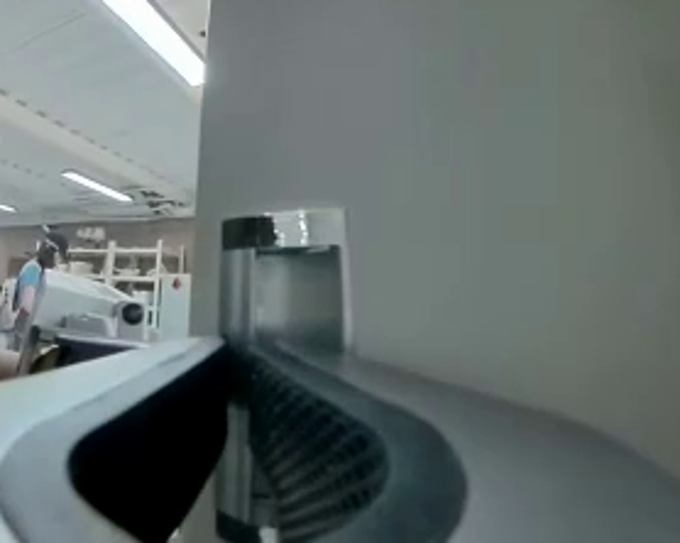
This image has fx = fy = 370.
foreground pick, pixel (77,265) vs pixel (86,1) ... pixel (86,1)
foreground pick, pixel (23,192) vs pixel (64,226) ... pixel (23,192)
foreground pick, pixel (121,275) vs pixel (52,140) ... pixel (52,140)
